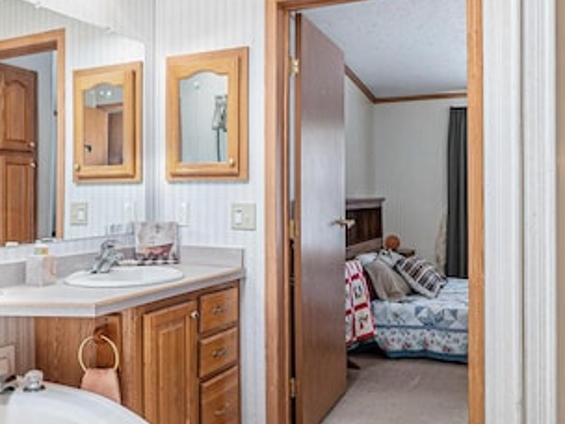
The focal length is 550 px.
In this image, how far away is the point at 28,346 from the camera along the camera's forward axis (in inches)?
78.6

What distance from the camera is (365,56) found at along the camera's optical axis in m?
4.74

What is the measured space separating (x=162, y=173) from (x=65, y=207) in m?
0.54

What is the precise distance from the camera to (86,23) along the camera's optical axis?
7.66ft

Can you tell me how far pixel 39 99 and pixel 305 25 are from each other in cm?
128

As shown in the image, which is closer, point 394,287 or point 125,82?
point 125,82

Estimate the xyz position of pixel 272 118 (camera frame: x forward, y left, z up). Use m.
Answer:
(2.41, 0.05, 0.41)

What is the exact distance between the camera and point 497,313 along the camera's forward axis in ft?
6.79

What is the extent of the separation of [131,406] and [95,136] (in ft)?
3.86

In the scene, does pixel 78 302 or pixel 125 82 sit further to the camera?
pixel 125 82

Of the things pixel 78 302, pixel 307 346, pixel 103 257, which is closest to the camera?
pixel 78 302

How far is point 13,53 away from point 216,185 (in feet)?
3.22

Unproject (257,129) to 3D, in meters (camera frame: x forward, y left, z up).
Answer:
(2.45, 0.11, 0.37)

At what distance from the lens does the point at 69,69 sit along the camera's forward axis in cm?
228

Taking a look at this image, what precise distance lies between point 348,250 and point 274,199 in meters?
2.37

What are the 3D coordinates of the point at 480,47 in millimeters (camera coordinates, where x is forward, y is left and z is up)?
(2081, -739, 617)

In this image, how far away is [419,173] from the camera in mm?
6172

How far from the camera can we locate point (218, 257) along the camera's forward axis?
99.1 inches

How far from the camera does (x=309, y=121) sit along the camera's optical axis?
107 inches

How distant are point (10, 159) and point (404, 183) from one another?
4836mm

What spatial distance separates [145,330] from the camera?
189cm

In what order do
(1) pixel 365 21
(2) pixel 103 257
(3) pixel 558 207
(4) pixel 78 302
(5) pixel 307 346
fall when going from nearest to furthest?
(3) pixel 558 207
(4) pixel 78 302
(2) pixel 103 257
(5) pixel 307 346
(1) pixel 365 21

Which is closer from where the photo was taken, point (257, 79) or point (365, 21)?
point (257, 79)
